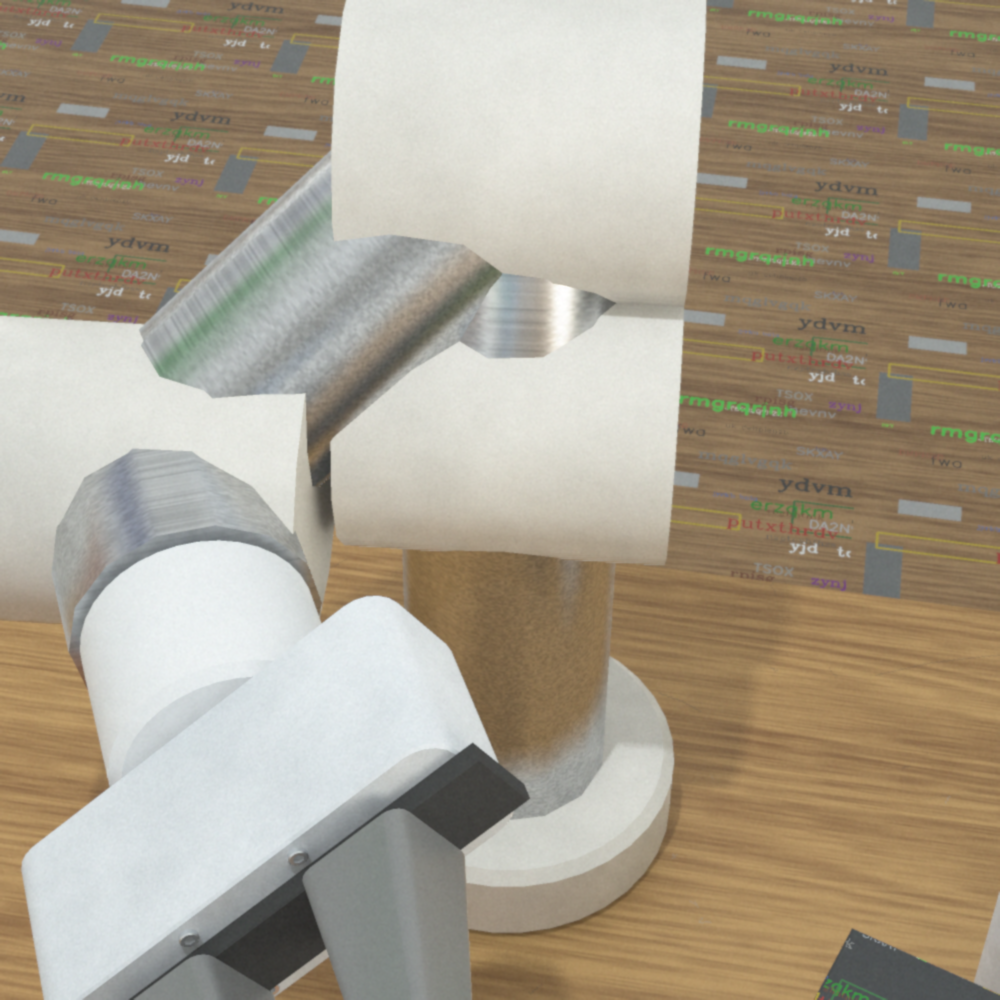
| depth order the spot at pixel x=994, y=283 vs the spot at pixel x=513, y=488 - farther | The spot at pixel x=994, y=283. |
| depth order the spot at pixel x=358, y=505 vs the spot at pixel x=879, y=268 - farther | The spot at pixel x=879, y=268. |
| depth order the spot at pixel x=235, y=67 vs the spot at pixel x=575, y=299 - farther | The spot at pixel x=235, y=67. |
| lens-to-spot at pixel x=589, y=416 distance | 0.618 meters. |
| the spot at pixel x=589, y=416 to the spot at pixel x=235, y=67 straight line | 1.785 meters. |
